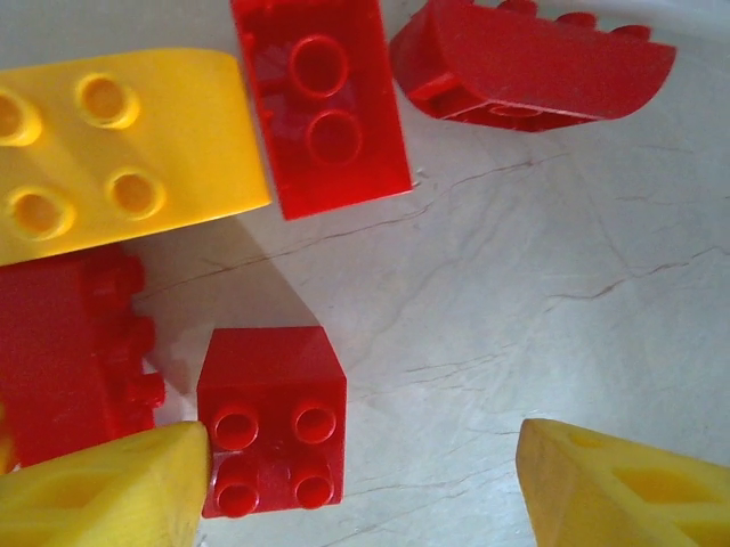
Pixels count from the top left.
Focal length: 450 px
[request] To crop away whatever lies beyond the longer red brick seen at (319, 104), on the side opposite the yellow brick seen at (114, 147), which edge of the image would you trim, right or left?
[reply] right
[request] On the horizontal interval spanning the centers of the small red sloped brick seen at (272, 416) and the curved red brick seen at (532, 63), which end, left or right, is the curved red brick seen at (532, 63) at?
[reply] right
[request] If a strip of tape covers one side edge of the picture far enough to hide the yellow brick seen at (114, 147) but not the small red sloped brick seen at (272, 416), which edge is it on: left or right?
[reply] left
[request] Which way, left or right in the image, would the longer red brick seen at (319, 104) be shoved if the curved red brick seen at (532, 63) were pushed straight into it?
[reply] left
